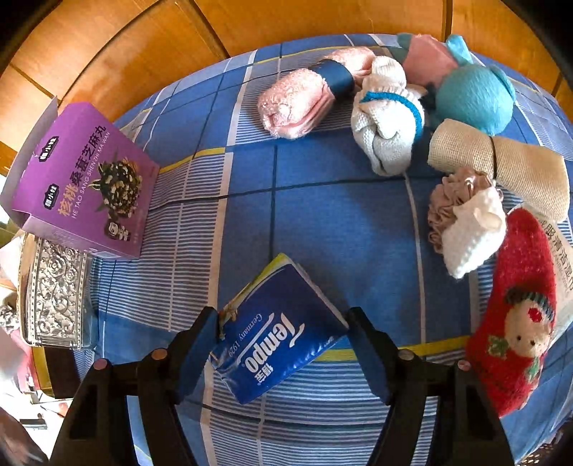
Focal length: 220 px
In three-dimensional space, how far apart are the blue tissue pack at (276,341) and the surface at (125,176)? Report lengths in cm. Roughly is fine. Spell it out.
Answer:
eighteen centimetres
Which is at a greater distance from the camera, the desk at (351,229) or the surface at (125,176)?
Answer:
the surface at (125,176)
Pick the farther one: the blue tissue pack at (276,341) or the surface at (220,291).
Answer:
the surface at (220,291)
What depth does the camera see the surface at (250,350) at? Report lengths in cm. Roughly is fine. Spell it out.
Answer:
ten centimetres
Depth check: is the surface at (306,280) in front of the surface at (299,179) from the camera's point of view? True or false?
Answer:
true
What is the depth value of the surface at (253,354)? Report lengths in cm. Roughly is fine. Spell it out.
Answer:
ten centimetres
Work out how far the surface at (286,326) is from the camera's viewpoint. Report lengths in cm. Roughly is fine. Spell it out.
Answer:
ten centimetres
